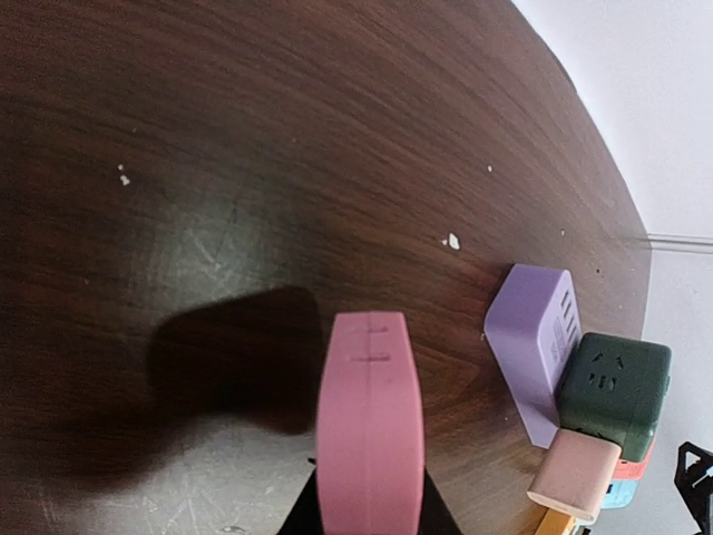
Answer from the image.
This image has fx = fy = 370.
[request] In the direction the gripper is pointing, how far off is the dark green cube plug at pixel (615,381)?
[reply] Approx. 2.6 in.
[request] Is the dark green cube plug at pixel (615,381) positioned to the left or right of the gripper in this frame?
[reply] Right.
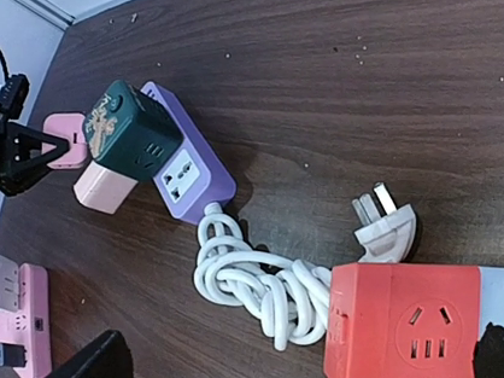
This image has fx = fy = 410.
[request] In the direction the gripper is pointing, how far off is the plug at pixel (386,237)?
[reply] Approx. 4.4 in.
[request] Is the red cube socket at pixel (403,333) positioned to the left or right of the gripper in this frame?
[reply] Right.
